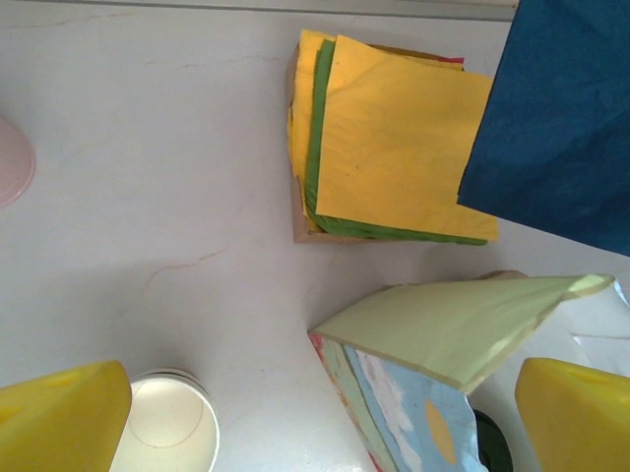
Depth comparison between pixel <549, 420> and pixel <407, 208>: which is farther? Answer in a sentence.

Given pixel <549, 420> and pixel <407, 208>, the farther one from the lens is pixel <407, 208>.

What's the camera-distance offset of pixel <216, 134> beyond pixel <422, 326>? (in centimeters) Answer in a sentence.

With pixel <422, 326> set to zero depth, pixel <216, 134> sits at 18.2 centimeters.

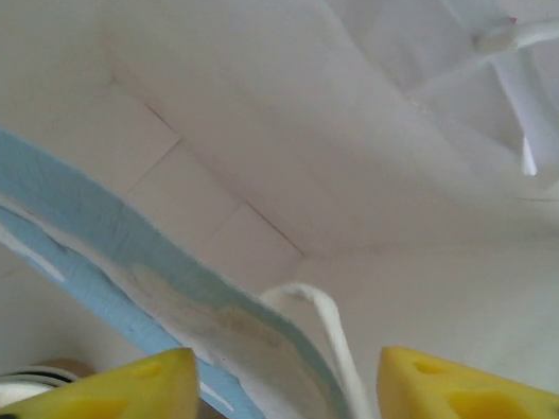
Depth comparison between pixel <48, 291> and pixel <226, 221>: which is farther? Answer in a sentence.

Given pixel <48, 291> and pixel <226, 221>, the farther one from the lens is pixel <226, 221>.

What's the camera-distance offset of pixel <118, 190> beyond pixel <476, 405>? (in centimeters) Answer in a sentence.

With pixel <476, 405> set to zero depth, pixel <118, 190> sits at 24.2 centimeters.

